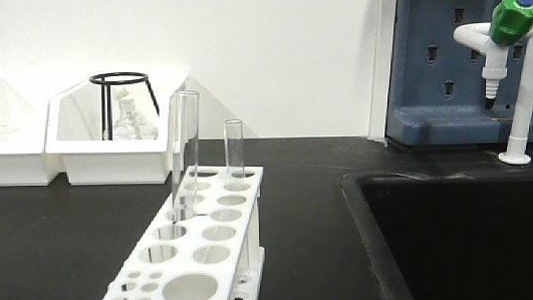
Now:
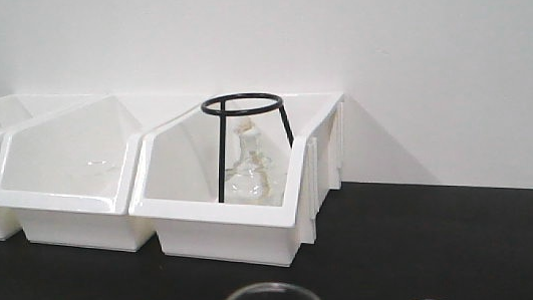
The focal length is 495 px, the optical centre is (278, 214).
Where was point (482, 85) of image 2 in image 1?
[276, 70]
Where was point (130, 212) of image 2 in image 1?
[47, 150]
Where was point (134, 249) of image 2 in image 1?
[46, 183]
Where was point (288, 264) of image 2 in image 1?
[163, 181]
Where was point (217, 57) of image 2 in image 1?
[90, 48]
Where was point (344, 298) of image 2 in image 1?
hidden
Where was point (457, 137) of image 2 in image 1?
[265, 105]
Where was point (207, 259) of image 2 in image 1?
[104, 184]
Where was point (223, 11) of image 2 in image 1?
[94, 14]
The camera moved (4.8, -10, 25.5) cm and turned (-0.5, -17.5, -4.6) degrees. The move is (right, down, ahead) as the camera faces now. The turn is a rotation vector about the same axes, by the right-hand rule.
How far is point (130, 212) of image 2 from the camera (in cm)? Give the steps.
In image 1: (47, 150)
Lens distortion: small
Corrected for the turn = (47, 150) rotated by (0.5, 17.5, 4.6) degrees = (218, 140)
Shift in x = 218 − 130 = 88 px
Pixels from centre = 218 − 278 = -60 px
Depth = (focal length × move right − pixels from centre × move ahead) ÷ shift = (495 × 4.8 − (-60) × 25.5) ÷ 88 = (2376 − (-1530)) ÷ 88 = 3906 ÷ 88 = 44.4 cm
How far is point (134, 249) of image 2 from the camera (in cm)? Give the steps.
In image 1: (46, 183)
Lens distortion: small
Corrected for the turn = (46, 183) rotated by (0.5, 17.5, 4.6) degrees = (215, 170)
Shift in x = 215 − 134 = 81 px
Pixels from centre = 215 − 278 = -63 px
Depth = (focal length × move right − pixels from centre × move ahead) ÷ shift = (495 × 4.8 − (-63) × 25.5) ÷ 81 = (2376 − (-1606.5)) ÷ 81 = 3982.5 ÷ 81 = 49.2 cm
